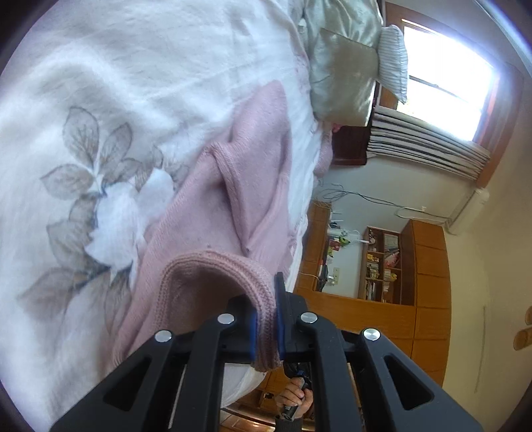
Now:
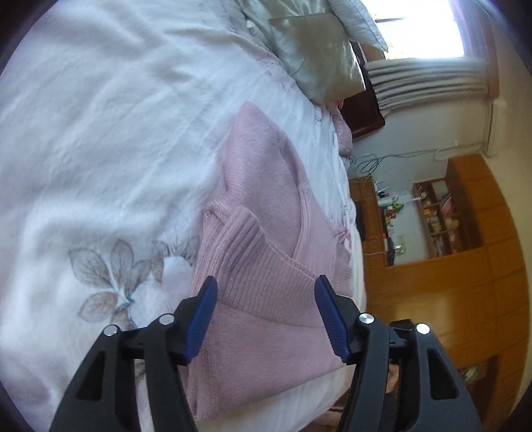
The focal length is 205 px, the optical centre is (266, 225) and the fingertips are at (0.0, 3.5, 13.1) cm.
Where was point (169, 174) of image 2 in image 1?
[196, 96]
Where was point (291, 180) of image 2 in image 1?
[277, 164]
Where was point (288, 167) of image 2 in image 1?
[280, 152]
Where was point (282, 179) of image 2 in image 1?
[272, 160]
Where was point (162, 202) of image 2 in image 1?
[180, 116]
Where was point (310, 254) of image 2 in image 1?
[267, 239]
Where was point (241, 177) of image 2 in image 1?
[249, 135]
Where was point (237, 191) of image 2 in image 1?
[242, 143]
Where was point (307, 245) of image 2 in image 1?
[268, 229]
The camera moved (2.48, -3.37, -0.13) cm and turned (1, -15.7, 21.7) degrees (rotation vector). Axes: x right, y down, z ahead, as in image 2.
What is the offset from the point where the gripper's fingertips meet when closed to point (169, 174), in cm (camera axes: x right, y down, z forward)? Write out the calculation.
In image 1: (196, 96)
Lens distortion: too large to triangulate
Estimated depth ≈ 13.6 cm
Right of the camera ≈ -7.2 cm
Down from the camera ≈ -3.8 cm
Offset = (right, down, depth) - fingertips = (-7.2, -3.8, 13.6) - (0.0, 3.5, 13.1) = (-7.2, -7.3, 0.5) cm
Would closing now pinch that exact spot? no
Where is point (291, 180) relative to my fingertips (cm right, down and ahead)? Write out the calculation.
In image 1: (277, 164)
Lens distortion: small
Corrected for the turn = (277, 164) rotated by (-1, 15.7, -21.7) degrees = (310, 155)
Shift in y = 155 - 180 = -25 px
Pixels from centre = 155 - 225 = -70 px
Depth = (focal length × move down - pixels from centre × move ahead) / shift = (205 × (-3.37) - (-70) × (-0.13)) / (-25) = (-690.85 - 9.1) / (-25) = -699.95 / (-25) = 28.0 cm
Right of the camera ≈ 3.5 cm
Down from the camera ≈ -6.4 cm
Offset = (right, down, depth) - fingertips = (3.5, -6.4, 28.0) - (0.0, 3.5, 13.1) = (3.5, -9.9, 14.9) cm
Would closing now pinch that exact spot? no
